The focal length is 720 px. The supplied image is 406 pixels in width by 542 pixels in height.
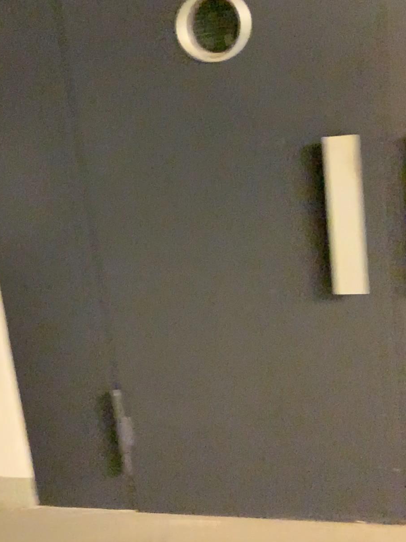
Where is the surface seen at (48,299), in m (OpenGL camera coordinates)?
(-0.50, -0.09, -2.30)

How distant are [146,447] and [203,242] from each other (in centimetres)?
74

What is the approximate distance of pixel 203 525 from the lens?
2.36 m

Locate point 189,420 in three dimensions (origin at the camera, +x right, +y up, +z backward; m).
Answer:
(-0.04, -0.47, -2.34)

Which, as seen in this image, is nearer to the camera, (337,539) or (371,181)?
(371,181)

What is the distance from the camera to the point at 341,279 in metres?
2.02

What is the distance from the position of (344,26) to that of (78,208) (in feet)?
3.08

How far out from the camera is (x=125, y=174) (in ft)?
6.91

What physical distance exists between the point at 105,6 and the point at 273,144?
614mm

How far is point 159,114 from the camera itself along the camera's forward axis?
2021 mm

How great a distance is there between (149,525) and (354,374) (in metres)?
0.84

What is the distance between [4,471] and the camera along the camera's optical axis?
2577mm

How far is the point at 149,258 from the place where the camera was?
7.15 feet

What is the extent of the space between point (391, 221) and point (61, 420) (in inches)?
49.9

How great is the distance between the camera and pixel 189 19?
1.91 m

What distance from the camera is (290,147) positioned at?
1.97m

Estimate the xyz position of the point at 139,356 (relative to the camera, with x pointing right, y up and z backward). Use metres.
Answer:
(-0.20, -0.27, -2.30)

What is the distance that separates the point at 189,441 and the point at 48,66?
125 cm

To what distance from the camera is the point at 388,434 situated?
2212 millimetres
